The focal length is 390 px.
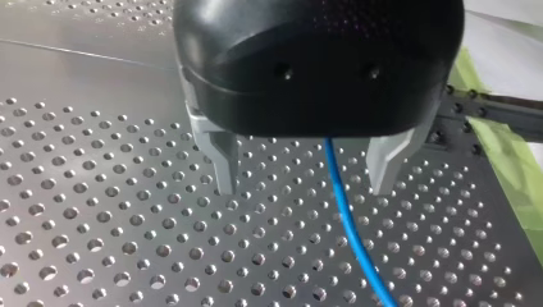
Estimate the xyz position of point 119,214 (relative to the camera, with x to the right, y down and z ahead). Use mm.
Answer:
(-101, 32, 253)

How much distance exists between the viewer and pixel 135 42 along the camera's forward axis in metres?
0.37

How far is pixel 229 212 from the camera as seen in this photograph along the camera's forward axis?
272mm

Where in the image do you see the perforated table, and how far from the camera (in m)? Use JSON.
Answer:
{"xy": [96, 218], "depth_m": 0.249}

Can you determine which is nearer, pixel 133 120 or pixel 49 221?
pixel 49 221

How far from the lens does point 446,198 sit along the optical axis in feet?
1.07

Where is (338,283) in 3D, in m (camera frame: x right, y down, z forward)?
(0.041, 0.078, 0.256)

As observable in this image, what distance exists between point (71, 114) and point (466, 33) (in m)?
0.50

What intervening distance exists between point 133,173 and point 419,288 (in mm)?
214

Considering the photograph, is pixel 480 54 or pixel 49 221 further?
pixel 480 54

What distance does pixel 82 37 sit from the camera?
355mm

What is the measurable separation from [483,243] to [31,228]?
0.32 m

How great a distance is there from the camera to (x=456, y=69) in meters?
0.47

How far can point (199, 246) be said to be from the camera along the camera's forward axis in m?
0.25

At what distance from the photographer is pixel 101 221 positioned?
25.1 centimetres

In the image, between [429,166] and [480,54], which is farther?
[480,54]

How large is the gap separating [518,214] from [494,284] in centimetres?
8.4

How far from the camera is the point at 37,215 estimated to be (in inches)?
9.50

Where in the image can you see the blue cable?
(346, 220)
